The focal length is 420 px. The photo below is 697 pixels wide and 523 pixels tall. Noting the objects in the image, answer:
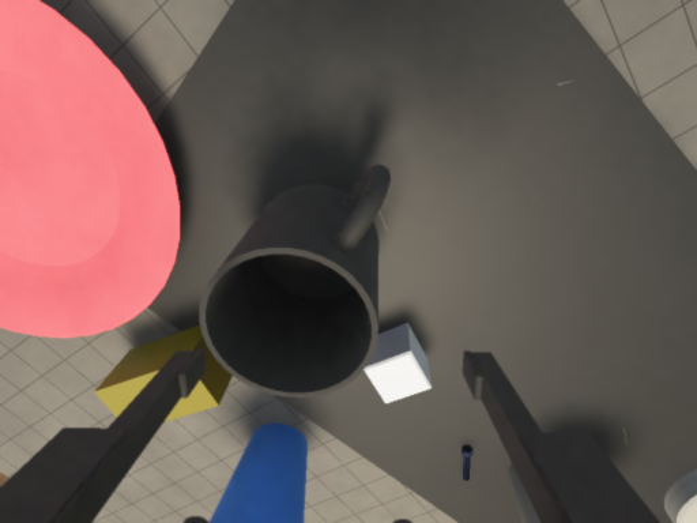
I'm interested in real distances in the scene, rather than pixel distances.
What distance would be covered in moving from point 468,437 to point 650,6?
31.5 cm

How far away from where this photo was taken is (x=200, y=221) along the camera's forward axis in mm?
280

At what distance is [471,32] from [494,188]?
0.088 m

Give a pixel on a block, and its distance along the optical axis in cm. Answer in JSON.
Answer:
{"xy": [149, 364], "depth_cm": 29.3}

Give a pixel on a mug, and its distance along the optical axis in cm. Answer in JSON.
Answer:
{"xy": [301, 300], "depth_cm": 29.0}

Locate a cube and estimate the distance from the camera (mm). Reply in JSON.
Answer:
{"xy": [398, 365], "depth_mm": 278}

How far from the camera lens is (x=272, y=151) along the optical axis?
256mm

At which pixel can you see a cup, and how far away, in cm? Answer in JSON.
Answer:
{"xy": [267, 480], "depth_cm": 30.7}

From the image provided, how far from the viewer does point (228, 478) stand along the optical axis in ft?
1.313

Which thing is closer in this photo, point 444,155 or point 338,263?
point 338,263

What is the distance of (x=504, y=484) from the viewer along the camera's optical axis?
373 mm

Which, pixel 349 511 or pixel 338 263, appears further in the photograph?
pixel 349 511

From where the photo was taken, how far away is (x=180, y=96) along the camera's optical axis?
0.245m

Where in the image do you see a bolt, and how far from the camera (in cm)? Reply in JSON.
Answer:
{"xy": [466, 461], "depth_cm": 35.3}

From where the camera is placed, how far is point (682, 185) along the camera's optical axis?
24.8 centimetres

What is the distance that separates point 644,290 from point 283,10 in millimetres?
285

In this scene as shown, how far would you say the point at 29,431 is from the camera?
1.278ft

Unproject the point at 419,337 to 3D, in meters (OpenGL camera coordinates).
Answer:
(0.053, -0.056, -0.309)

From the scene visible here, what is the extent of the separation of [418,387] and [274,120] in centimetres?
19.7

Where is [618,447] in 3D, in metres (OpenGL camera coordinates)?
(0.223, -0.153, -0.344)

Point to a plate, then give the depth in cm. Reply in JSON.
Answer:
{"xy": [76, 183], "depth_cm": 26.9}

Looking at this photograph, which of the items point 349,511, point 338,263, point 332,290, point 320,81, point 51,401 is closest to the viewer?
point 338,263

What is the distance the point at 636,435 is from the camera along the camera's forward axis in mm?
337
